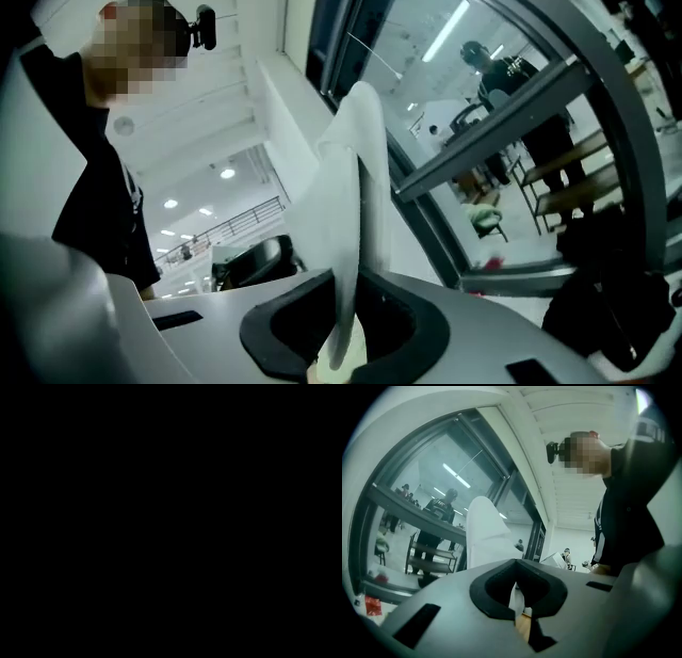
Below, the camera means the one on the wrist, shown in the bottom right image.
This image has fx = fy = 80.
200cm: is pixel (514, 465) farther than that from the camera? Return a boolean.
false

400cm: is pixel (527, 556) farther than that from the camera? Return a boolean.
false

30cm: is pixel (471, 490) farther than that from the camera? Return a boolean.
true

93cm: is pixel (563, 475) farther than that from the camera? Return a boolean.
true

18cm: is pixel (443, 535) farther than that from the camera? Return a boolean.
true

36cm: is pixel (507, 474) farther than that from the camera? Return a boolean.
true

